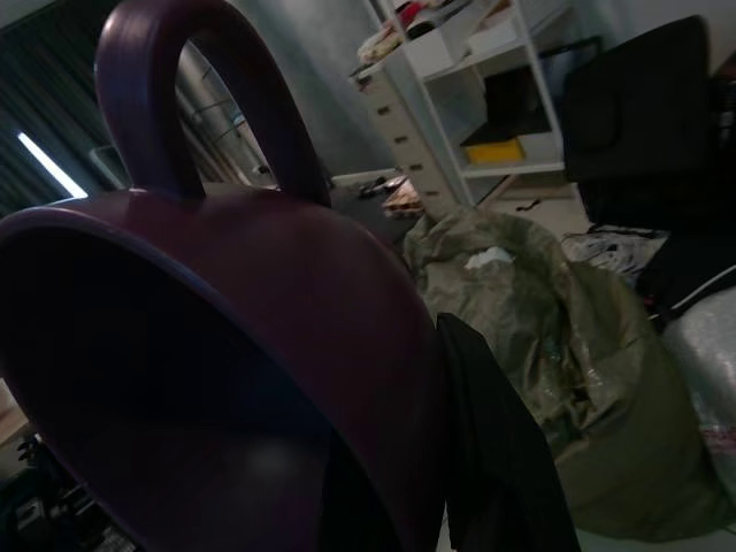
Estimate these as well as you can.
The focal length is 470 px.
In this photo, of the point at x=573, y=306 and the point at x=524, y=413, the more distant one is the point at x=573, y=306.
Seen from the camera, the point at x=688, y=93 lies at a depth of 102.3 cm.
In this image, the depth of the point at x=168, y=488 is roughly 12.1 cm.
Looking at the point at x=175, y=493 and the point at x=474, y=251, the one further back is the point at x=474, y=251.
The estimated distance from the point at x=638, y=378 to the point at x=474, y=251 is 33.7 cm.
Seen from the camera, the point at x=638, y=378 lies at a depth of 63.3 cm.
